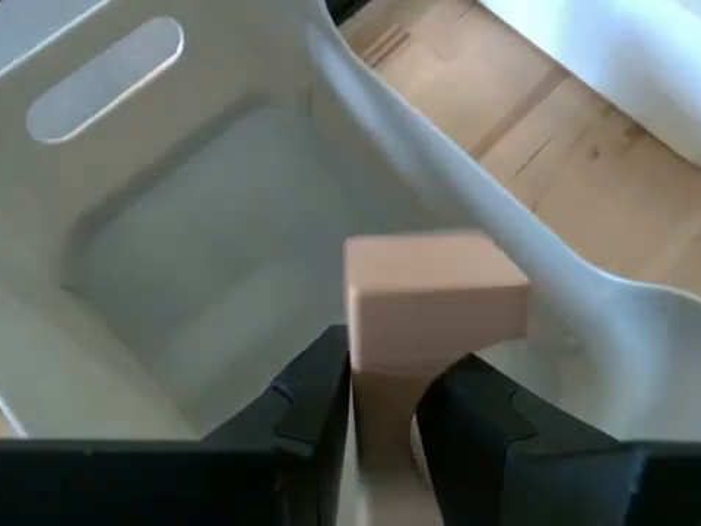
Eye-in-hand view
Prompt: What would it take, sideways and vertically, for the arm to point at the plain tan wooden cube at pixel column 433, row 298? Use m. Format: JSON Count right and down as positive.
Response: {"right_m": 0.005, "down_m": -0.024}

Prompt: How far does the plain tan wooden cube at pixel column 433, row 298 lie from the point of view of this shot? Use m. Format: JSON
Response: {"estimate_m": 0.077}

